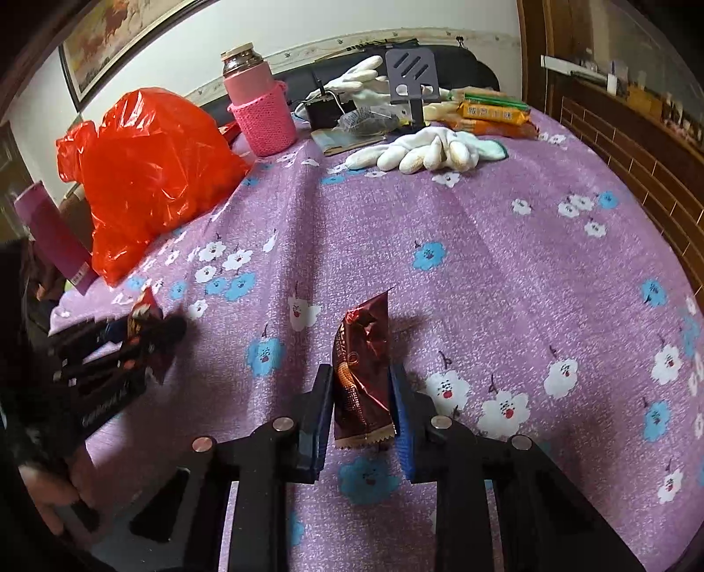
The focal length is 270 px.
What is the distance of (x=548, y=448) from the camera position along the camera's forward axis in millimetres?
89

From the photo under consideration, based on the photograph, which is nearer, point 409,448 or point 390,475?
point 409,448

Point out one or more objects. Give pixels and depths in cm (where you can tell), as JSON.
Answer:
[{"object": "purple cylinder", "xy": [53, 238]}, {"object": "grey phone stand", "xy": [412, 79], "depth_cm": 22.9}, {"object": "red packet", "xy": [143, 315], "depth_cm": 13.8}, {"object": "pink flask", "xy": [260, 110], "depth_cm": 28.1}, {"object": "dark brown foil snack packet", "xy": [363, 370], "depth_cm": 11.0}]

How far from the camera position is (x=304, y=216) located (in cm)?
19.8

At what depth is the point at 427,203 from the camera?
0.642ft

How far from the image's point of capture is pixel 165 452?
0.120m

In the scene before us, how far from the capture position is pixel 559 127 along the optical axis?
245mm

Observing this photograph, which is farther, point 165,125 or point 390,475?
point 165,125

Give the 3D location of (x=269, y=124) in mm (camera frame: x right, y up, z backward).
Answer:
(-126, 251, -304)

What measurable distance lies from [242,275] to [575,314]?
0.229 metres

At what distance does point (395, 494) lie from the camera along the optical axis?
0.096 m

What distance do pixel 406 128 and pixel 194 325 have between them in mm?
337

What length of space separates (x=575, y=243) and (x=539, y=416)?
0.423 feet

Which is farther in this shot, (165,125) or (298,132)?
(298,132)

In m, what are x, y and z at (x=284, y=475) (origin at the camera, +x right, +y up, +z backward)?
(-0.021, -0.048, -0.062)

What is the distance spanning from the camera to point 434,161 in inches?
8.17

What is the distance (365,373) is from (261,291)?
10.4 cm

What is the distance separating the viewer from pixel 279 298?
0.474 feet
